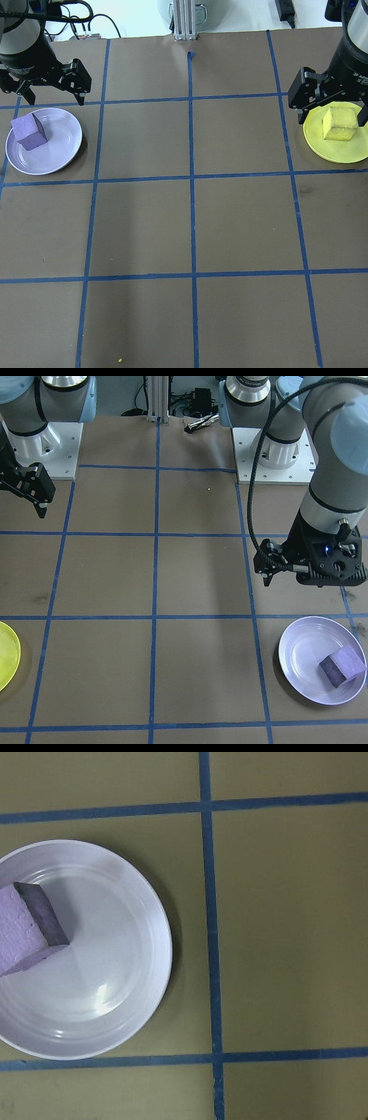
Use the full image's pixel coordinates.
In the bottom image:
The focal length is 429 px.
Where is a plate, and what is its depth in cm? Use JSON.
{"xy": [110, 983], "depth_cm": 40.8}
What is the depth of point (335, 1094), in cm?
41.0
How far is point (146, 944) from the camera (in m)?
0.402
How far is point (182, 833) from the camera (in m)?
0.400
